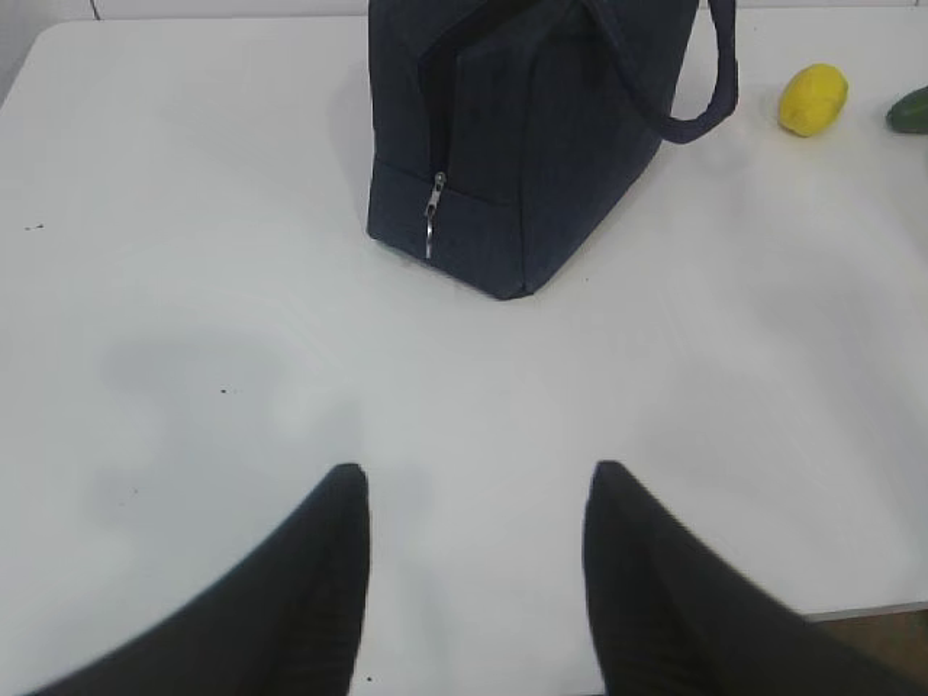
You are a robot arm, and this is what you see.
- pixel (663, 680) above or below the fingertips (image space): below
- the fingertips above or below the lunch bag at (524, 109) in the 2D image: below
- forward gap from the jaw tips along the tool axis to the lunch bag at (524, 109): 27cm
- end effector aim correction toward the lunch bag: 3cm to the right and 4cm up
